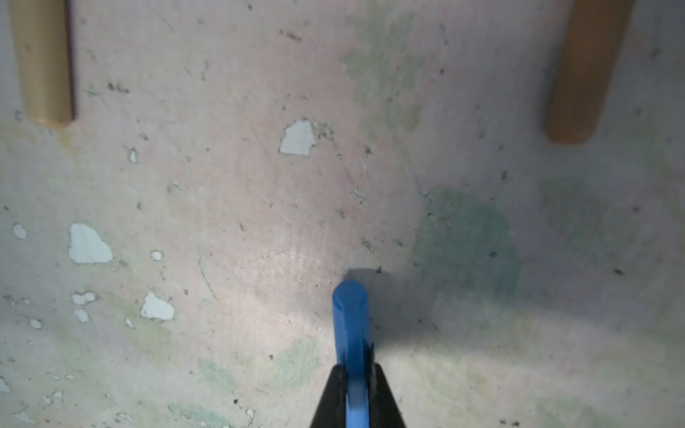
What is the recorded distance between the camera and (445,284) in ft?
0.294

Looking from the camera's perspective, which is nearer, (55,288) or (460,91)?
(460,91)

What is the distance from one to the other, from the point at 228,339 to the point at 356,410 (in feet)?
0.197

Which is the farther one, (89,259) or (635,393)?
(89,259)

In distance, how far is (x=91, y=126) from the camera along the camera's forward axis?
96mm

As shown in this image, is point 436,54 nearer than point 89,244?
Yes

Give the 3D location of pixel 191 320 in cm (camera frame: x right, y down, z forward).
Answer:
(-6.5, 4.3, 11.5)

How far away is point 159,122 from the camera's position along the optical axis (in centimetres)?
9.1

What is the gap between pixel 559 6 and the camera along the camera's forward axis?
0.064 metres

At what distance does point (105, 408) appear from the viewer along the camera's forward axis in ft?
0.479

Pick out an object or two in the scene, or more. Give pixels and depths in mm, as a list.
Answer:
- brown pen (582, 59): 61 mm
- blue pen cap (350, 327): 89 mm

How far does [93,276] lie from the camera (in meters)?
0.117

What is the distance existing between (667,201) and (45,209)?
212 mm

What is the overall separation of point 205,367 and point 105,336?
5.0cm

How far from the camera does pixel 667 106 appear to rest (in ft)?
0.213

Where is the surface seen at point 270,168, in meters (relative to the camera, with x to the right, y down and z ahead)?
(-0.023, -0.014, 0.089)

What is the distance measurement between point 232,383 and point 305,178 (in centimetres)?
9.9

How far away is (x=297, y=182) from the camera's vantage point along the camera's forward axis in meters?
0.089
